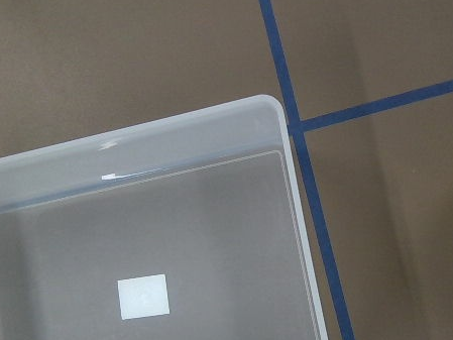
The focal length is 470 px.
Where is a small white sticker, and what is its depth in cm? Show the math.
Position in the image: (142, 298)
Edge pixels: (119, 300), (166, 293)
Size in pixels = √((166 - 119)² + (300 - 293)²) = 48 px
Actual size ≈ 4.4 cm
Distance from the camera = focal length × actual size / size in pixels = 470 × 4.4 / 48 = 43.1 cm
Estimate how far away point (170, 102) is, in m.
0.420
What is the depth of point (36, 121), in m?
0.437
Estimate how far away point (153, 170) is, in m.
0.416
